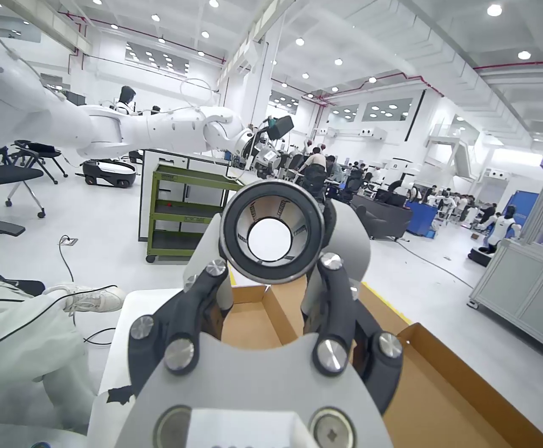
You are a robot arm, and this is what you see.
Distance from camera: which is greater, pixel (163, 29) or pixel (85, 270)?
Answer:
pixel (163, 29)
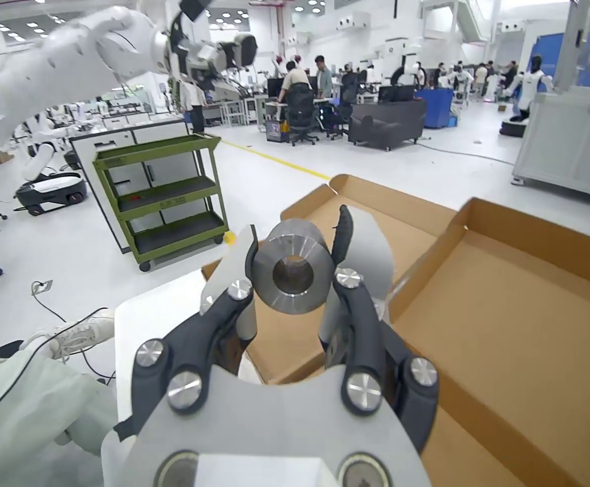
Distance from camera: which is greater, pixel (472, 102) or pixel (453, 168)?
Answer:
pixel (472, 102)
